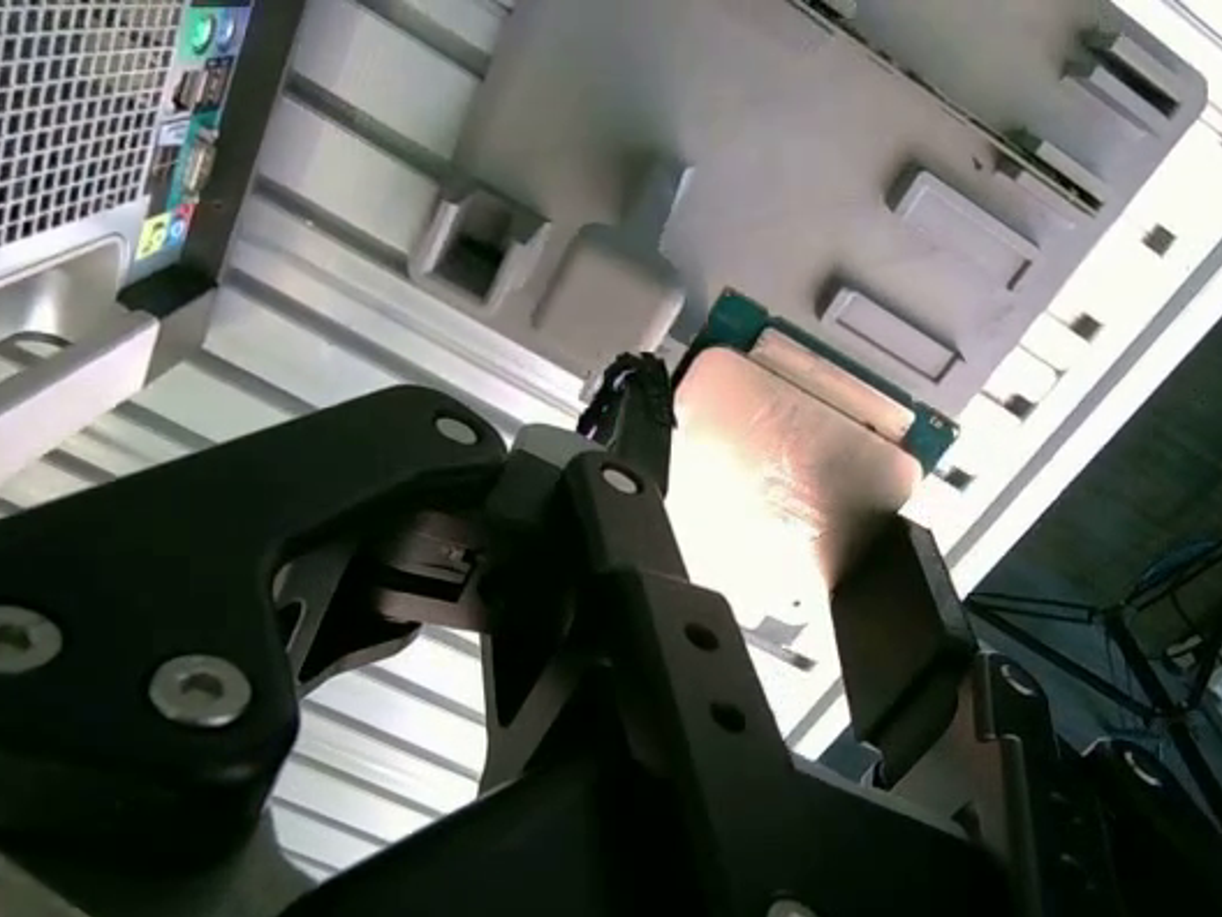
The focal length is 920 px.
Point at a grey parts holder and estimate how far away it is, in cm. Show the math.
Pixel: (896, 209)
Edge pixels: (517, 207), (1123, 207)
Apparent size = 1123 - 517 = 606 px
Real size ≈ 22.0 cm
Depth = focal length * real size / apparent size = 920 * 22.0 / 606 = 33.4 cm
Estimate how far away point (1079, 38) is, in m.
0.301
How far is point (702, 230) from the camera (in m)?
0.338
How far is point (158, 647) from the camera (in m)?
0.067
